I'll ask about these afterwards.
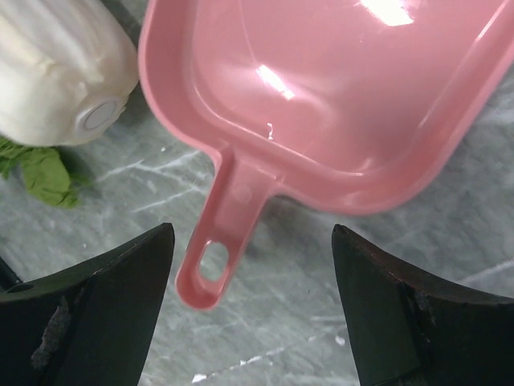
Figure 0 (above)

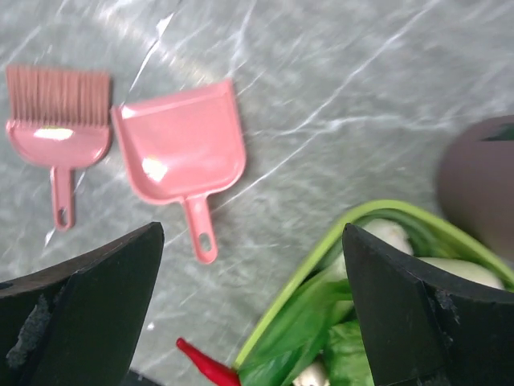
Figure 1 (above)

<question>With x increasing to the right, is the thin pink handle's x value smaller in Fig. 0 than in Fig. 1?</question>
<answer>no</answer>
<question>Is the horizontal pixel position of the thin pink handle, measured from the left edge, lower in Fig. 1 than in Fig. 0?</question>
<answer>yes</answer>
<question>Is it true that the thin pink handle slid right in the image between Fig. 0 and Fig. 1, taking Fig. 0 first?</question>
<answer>no</answer>
